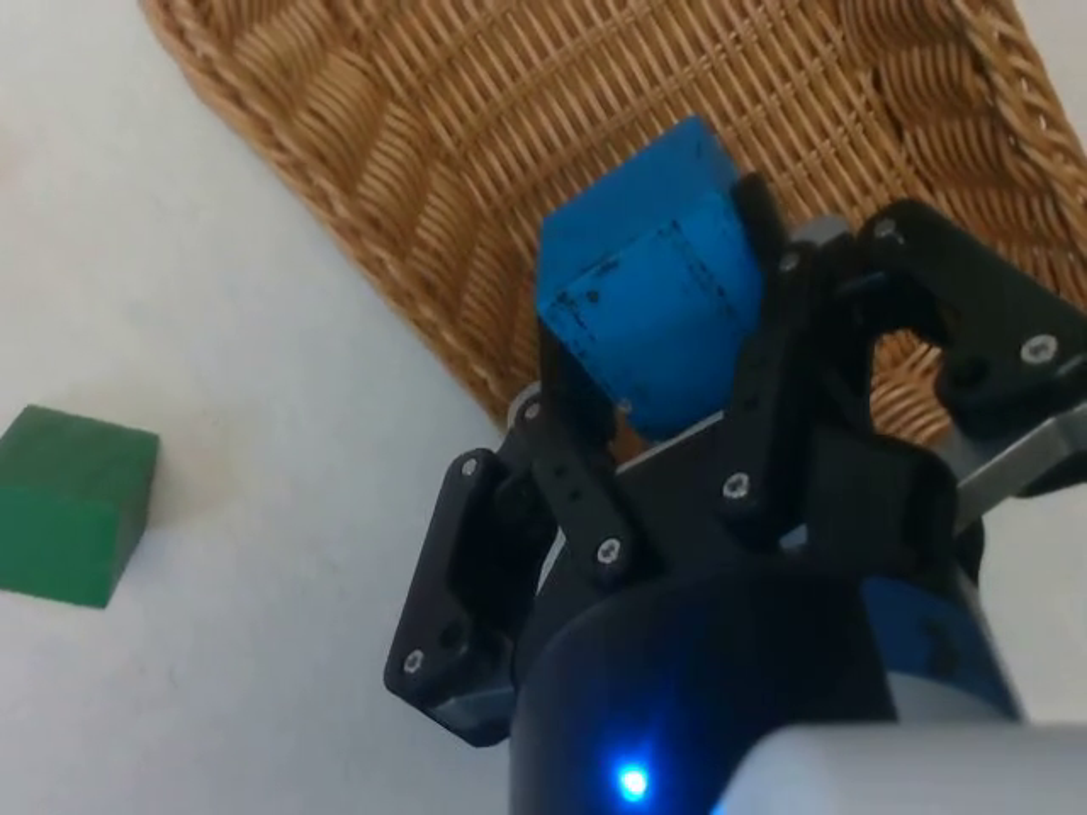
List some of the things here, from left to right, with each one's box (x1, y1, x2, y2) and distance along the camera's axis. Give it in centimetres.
- green block: [0, 406, 160, 608], 36.6 cm
- brown wicker basket: [144, 0, 1087, 441], 33.6 cm

